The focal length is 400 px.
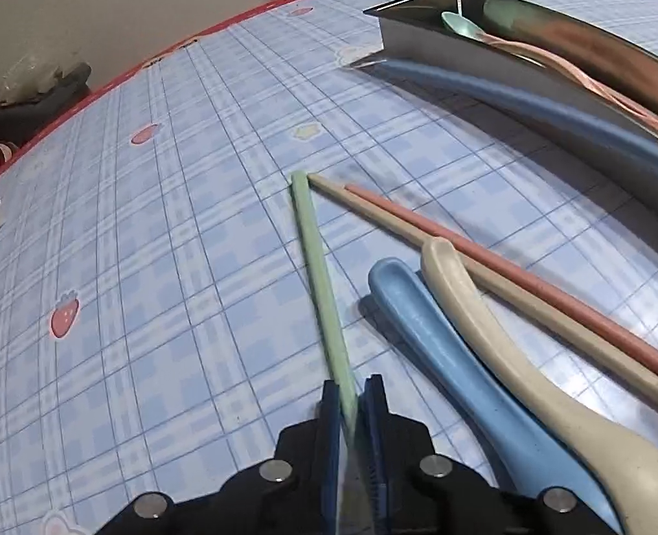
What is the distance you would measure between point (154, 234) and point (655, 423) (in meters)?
0.244

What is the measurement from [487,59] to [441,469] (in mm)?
191

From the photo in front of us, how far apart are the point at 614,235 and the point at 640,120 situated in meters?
0.052

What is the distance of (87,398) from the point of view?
15.4 centimetres

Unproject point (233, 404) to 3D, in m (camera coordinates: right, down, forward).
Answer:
(-0.035, 0.050, 0.137)

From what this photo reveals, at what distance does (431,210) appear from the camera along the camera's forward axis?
0.168 metres

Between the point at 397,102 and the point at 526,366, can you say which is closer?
the point at 526,366

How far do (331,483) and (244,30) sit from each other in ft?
1.443

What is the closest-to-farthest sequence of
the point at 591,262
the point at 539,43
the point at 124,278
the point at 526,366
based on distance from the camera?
the point at 526,366
the point at 591,262
the point at 124,278
the point at 539,43

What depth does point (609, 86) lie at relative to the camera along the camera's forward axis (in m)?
0.192

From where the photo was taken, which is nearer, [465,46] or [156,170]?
[465,46]

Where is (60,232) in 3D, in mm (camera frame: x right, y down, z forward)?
(-193, -28, 239)

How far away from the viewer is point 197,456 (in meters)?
0.128

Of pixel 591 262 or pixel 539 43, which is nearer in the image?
pixel 591 262

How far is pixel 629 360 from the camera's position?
10.6 centimetres

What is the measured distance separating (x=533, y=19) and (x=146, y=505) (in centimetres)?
31.8

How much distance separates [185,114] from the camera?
281 mm

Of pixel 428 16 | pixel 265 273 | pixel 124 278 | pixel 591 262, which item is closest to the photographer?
pixel 591 262

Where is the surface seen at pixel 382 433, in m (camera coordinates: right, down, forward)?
(0.013, 0.041, 0.091)

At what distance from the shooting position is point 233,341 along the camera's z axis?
15.3 centimetres

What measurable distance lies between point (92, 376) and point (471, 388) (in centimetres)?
16.4

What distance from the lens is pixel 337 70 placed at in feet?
0.868

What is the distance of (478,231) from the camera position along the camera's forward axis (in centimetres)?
15.6
